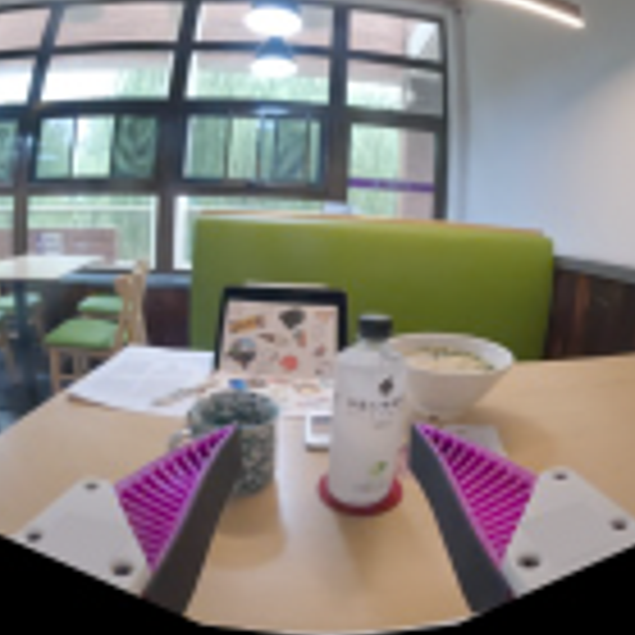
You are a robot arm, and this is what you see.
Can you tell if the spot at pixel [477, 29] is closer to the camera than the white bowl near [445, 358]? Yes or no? no
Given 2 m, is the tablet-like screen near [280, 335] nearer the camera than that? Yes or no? yes
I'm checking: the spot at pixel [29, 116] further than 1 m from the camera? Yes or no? yes
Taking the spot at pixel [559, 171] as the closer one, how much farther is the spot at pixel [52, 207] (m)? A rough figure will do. approx. 1.1 m
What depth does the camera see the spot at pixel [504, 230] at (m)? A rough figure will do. approx. 1.4 m
